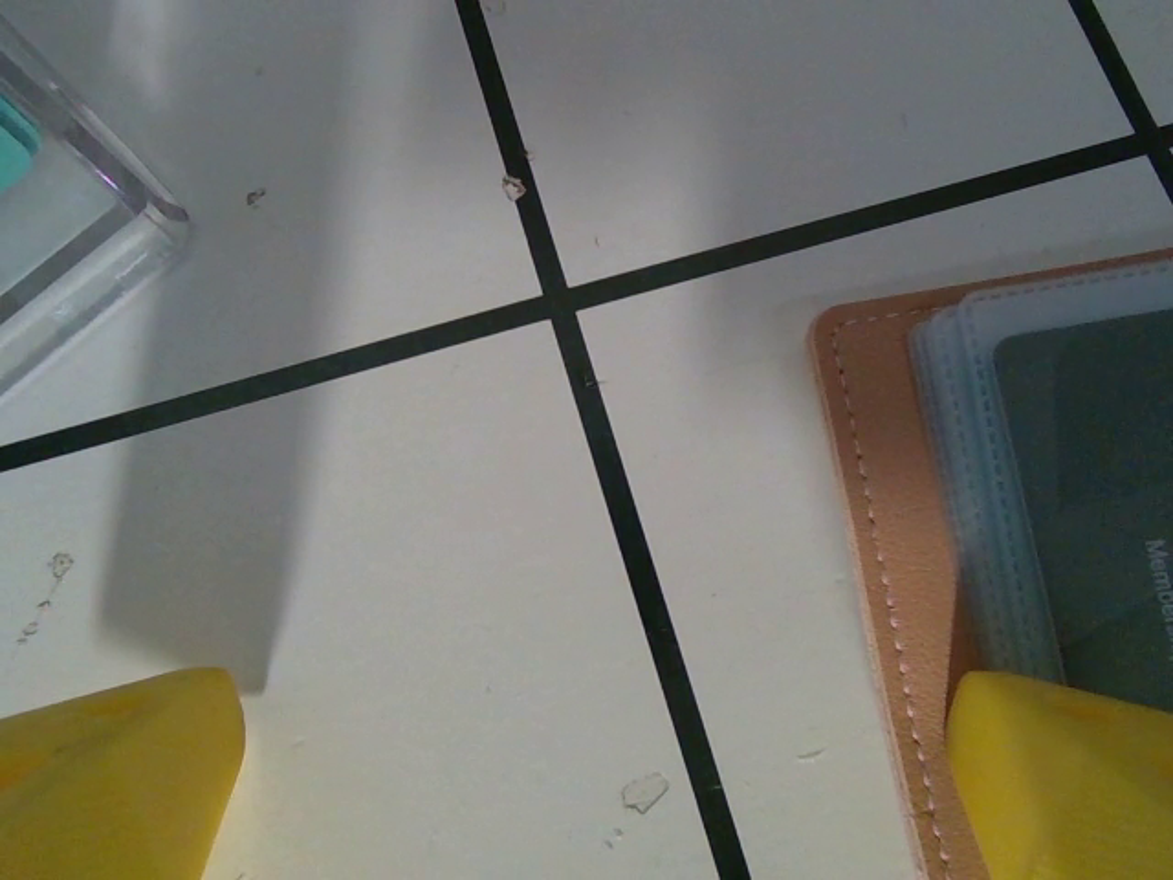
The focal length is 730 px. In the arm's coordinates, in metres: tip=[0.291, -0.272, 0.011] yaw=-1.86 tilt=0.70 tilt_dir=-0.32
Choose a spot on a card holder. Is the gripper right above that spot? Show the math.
Card holder: at (877, 550)
Spot straight below the gripper: (592, 703)
Error right in the picture ≈ 0.040 m
Error up in the picture ≈ 0.021 m
Picture right, in the arm's axes = (cos(yaw), sin(yaw)) = (cos(-1.86), sin(-1.86)) = (-0.285, -0.958)
Picture up, in the arm's axes = (-sin(yaw), cos(yaw)) = (0.958, -0.285)
Move = error right × picture right + error up × picture up = 0.040 × (-0.285, -0.958) + 0.021 × (0.958, -0.285) = (0.009, -0.044) m
Goal = tip + move = (0.291, -0.272) + (0.009, -0.044) = (0.300, -0.316) m
Length of the move = √(0.009² + (-0.044)²) = 0.045 m
Lined up (within 0.02 m)? 0.045 ≥ 0.02, so no
